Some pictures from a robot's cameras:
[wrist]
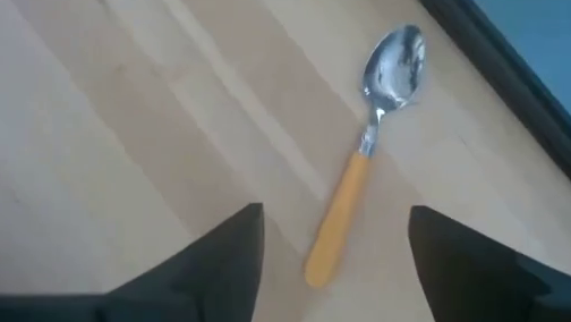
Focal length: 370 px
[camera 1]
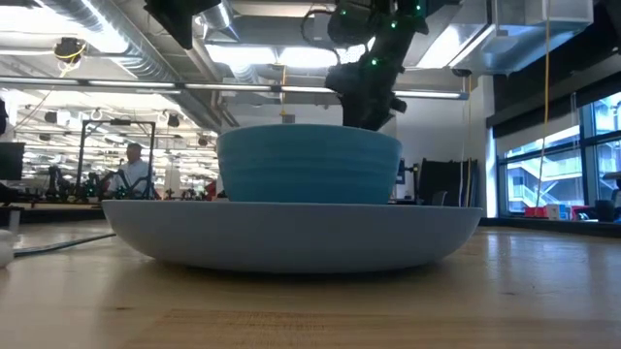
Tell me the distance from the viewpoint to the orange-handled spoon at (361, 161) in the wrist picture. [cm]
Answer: 25.8
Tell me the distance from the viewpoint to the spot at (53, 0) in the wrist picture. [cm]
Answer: 27.4
